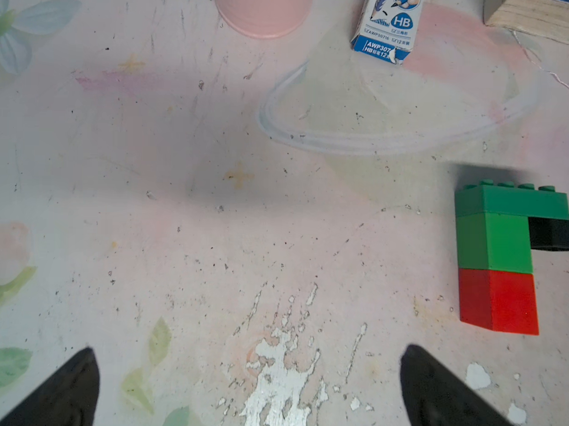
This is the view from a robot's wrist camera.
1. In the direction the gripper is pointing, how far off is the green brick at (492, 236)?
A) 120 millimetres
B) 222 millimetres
A) 120 millimetres
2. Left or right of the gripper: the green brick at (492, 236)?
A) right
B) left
A) right
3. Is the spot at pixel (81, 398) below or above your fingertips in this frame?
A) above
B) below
B) below
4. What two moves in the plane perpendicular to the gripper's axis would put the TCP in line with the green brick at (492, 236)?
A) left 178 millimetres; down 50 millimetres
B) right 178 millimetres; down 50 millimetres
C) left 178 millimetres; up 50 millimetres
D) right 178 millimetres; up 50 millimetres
B) right 178 millimetres; down 50 millimetres
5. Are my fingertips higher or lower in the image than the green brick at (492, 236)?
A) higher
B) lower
B) lower
